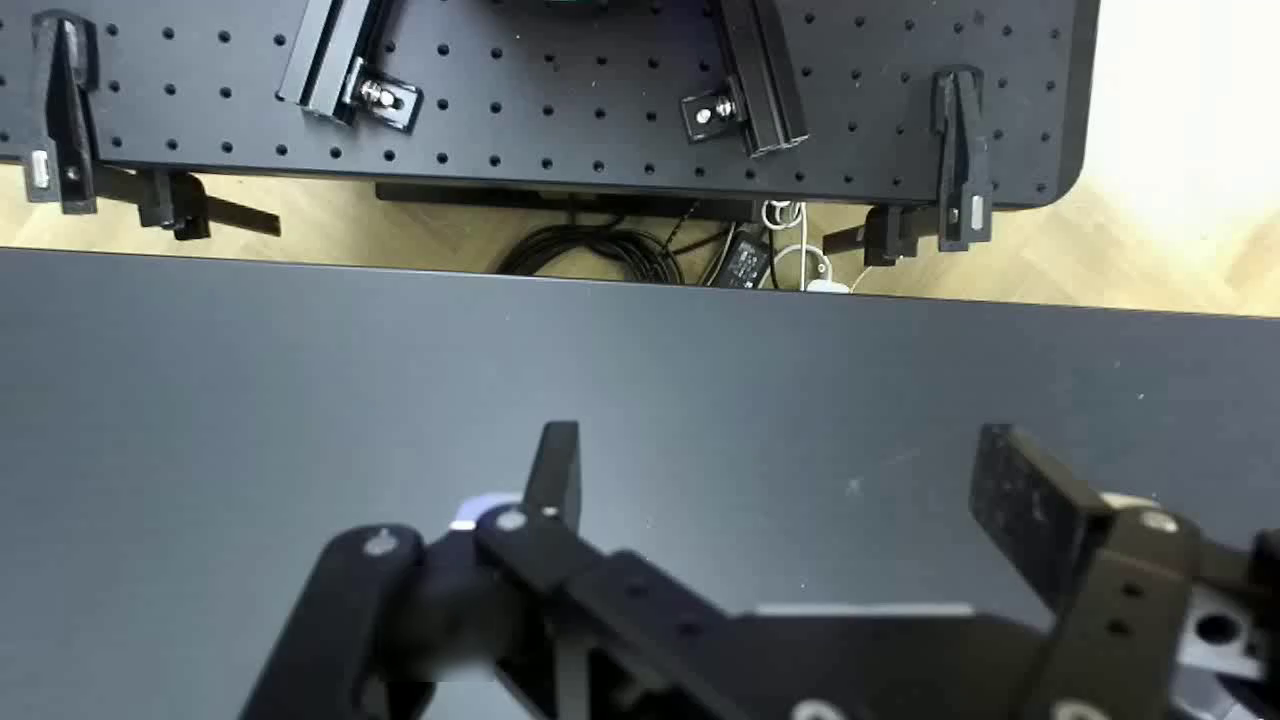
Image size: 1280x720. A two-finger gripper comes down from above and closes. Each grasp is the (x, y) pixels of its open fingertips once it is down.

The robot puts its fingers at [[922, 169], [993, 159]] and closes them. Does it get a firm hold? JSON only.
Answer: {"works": true}

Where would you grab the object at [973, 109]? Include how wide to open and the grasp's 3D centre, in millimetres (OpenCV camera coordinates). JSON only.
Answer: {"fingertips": [[906, 166], [1010, 177]], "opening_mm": 65, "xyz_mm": [189, -115, 441]}

